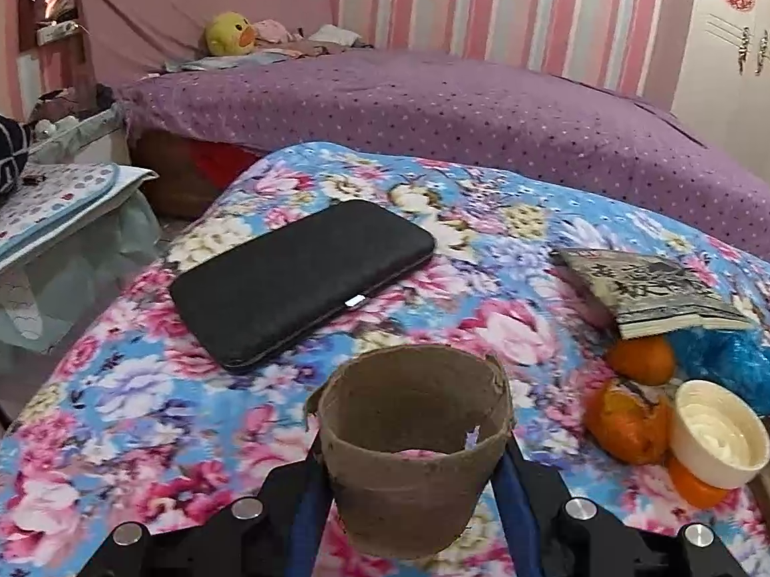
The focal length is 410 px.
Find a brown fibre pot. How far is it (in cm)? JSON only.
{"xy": [413, 433], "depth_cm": 12.4}
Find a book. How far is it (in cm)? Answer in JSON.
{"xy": [660, 293], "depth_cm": 19.4}
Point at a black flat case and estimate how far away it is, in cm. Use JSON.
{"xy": [306, 283], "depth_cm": 21.2}
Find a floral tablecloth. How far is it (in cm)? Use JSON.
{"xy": [112, 440], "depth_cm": 13.9}
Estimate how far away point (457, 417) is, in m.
0.113
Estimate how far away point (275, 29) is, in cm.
157.0
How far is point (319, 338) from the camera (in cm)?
20.0
